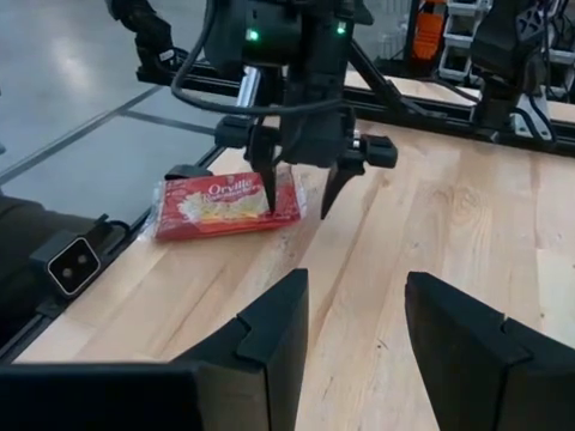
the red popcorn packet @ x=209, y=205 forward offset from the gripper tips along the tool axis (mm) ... 327
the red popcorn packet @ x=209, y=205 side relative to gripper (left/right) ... left
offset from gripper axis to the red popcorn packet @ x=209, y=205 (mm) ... left by 137, then down by 87
